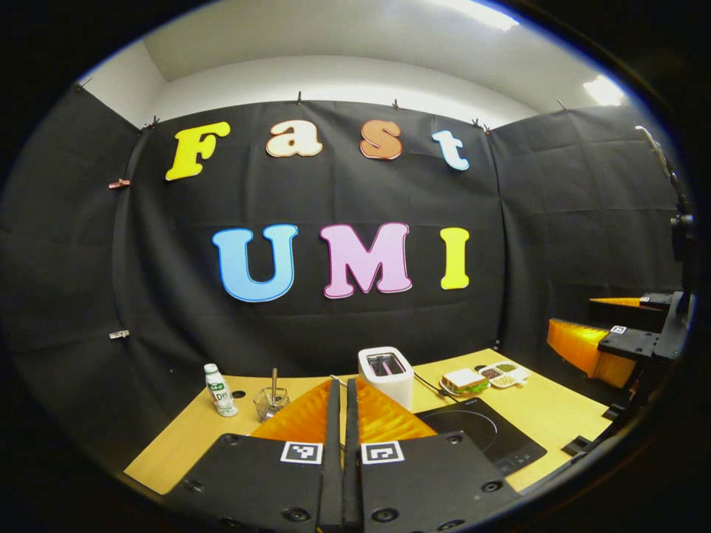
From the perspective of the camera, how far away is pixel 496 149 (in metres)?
1.036

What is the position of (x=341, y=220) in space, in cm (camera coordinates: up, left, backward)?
(20.3, 5.2, -91.1)

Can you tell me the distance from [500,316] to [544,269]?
14.62 inches

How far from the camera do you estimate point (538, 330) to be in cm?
87.8

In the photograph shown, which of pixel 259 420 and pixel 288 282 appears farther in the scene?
pixel 288 282

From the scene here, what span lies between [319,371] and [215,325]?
18.75 inches

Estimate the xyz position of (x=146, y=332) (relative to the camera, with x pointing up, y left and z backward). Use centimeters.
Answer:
(-30.5, 85.7, -65.5)

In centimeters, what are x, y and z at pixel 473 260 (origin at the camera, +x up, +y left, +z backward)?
(3.7, -56.1, -102.9)

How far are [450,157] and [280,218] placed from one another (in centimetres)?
88.8

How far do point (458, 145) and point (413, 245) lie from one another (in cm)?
71.1

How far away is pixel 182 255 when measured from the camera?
0.761m

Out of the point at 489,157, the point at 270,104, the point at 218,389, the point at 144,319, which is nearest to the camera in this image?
the point at 218,389

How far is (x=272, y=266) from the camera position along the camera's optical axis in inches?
33.65

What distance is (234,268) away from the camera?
82.3 cm

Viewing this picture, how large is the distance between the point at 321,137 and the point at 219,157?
0.457 m

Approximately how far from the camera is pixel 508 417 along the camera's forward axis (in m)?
0.366

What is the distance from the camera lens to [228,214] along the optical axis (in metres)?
0.815

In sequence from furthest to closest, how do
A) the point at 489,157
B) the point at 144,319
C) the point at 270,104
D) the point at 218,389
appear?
the point at 489,157, the point at 270,104, the point at 144,319, the point at 218,389

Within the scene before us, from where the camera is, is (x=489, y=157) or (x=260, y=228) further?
(x=489, y=157)

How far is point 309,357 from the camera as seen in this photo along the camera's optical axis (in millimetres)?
882

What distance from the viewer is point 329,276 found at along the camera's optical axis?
901mm

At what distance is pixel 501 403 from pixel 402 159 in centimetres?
110.8
